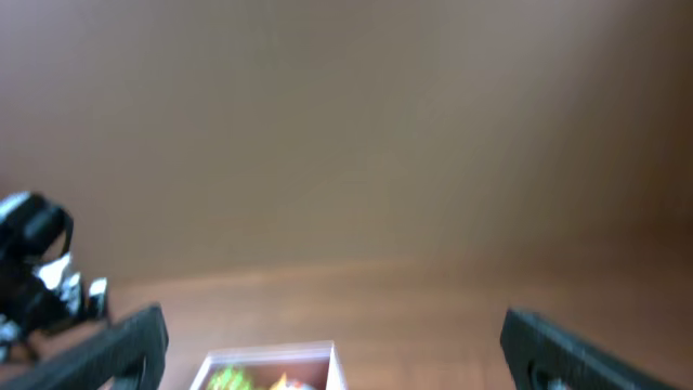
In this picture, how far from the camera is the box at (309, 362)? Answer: about 48.5cm
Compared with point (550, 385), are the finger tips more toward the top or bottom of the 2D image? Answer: top
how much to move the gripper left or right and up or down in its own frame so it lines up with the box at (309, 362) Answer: left 4.9cm and down 34.3cm
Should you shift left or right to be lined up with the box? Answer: left
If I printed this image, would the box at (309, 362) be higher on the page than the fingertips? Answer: no
